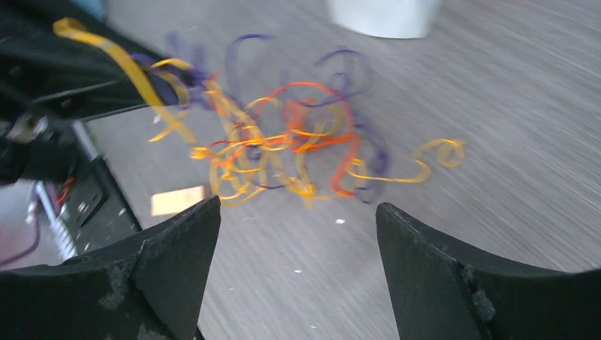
Is the distance from the camera to the point at (363, 256) greater than the distance to the point at (203, 187)?
Nope.

Is the distance from the camera to the point at (230, 91) greater than the distance to the point at (308, 270)?
Yep.

Please give distance of the point at (407, 53) from the point at (217, 307). Report lengths in meters. Number only.
0.311

